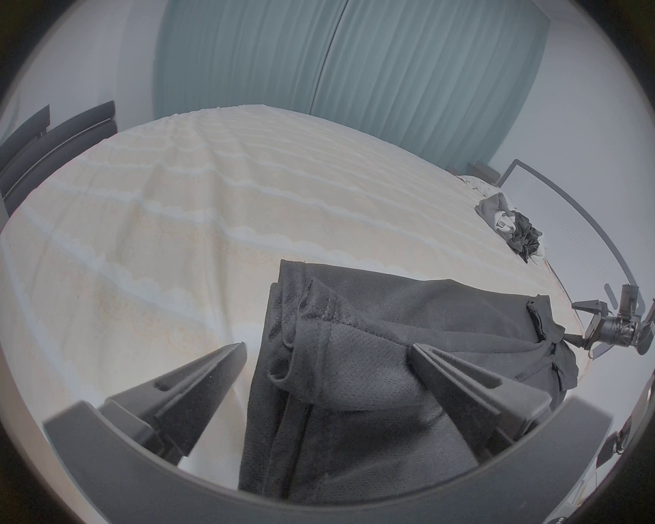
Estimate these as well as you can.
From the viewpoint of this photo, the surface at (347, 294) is 0.12 metres away.
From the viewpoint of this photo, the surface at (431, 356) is 0.07 metres away.
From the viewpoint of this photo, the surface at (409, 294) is 0.13 metres away.
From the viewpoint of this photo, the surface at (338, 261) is 0.15 metres away.
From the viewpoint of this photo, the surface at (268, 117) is 0.54 metres away.
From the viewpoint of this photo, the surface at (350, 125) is 1.20 metres away.
